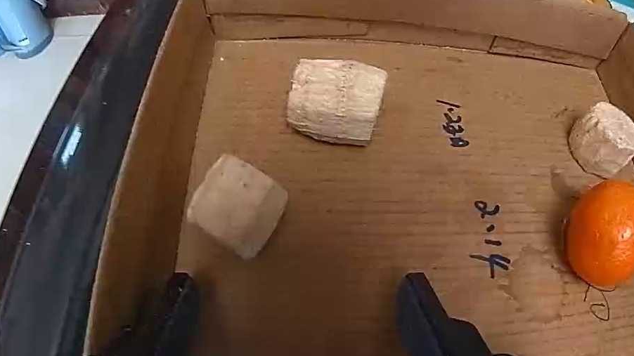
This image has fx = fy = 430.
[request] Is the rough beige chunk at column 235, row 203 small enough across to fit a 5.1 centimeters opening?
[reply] yes
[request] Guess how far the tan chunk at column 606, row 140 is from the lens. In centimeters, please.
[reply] Its depth is about 14 centimeters.
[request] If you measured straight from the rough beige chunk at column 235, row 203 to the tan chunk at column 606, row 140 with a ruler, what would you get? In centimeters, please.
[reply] Somewhere around 14 centimeters.
